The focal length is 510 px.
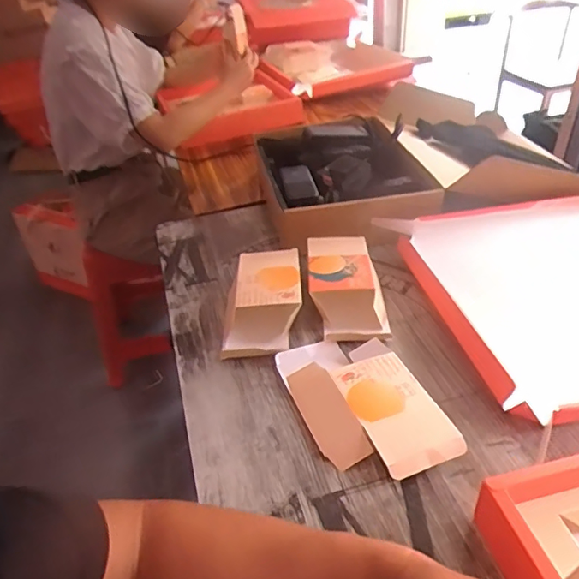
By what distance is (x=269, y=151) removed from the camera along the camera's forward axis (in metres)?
1.010

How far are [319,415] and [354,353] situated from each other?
0.103m

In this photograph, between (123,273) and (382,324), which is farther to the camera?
(123,273)

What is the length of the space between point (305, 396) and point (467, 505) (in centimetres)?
19.6

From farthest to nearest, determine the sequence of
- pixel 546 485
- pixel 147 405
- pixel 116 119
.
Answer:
pixel 147 405, pixel 116 119, pixel 546 485

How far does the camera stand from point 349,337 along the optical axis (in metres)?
0.638

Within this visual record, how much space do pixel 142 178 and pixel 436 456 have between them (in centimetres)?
101.6

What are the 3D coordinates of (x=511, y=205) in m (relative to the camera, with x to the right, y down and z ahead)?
(0.354, -0.134, 0.814)

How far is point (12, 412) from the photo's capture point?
167.5 centimetres

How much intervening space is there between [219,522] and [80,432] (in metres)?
1.410

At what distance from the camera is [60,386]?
5.469ft

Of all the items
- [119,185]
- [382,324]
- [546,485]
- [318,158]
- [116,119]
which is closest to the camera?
[546,485]

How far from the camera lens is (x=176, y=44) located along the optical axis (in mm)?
2193

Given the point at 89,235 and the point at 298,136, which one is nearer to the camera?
the point at 298,136

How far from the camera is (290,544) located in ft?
1.245

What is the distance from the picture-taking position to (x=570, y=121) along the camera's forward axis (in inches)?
55.50

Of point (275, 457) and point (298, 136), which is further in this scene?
point (298, 136)

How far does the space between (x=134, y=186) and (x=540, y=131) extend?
126.2 centimetres

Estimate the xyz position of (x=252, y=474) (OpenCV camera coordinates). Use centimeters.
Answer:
(-3.7, 18.5, 51.1)

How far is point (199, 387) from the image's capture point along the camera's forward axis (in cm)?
60.5

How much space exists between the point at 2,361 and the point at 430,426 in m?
1.695

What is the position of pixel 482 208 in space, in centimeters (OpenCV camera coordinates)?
(30.6, -12.8, 81.0)

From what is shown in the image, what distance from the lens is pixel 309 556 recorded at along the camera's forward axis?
1.220ft
